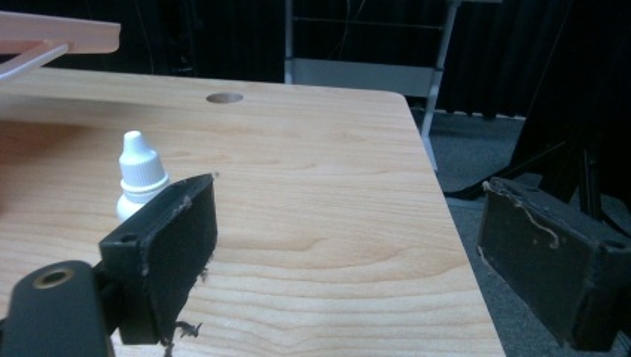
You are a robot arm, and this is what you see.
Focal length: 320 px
Prompt: Give the depth of the surface at (378, 171) relative to the camera. (in m)
Response: The surface at (378, 171) appears at a camera distance of 0.290 metres.

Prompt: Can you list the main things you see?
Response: Wooden table, white bottle, pink object, black gripper fingers, metal frame, dark curtain

Prompt: Give me the range from the camera to the surface at (279, 106). (in m)
Response: The camera's distance to the surface at (279, 106) comes out to 0.423 metres.

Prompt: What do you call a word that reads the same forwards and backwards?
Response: A palindrome

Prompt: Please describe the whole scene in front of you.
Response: My two dark, worn gripper fingers reach over a light wood-grain table with a small white dropper bottle on its left side. Part of a pale pink object shows at the upper left, and there is a round hole near the far edge of the table. Behind it are a light metal frame, dark curtains and a grey carpeted floor.

Prompt: What is the distance between the camera and the bottle at (140, 182) in m?
Response: The scene depth at the bottle at (140, 182) is 0.140 metres.

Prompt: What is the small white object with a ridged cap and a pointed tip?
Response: A small dropper bottle

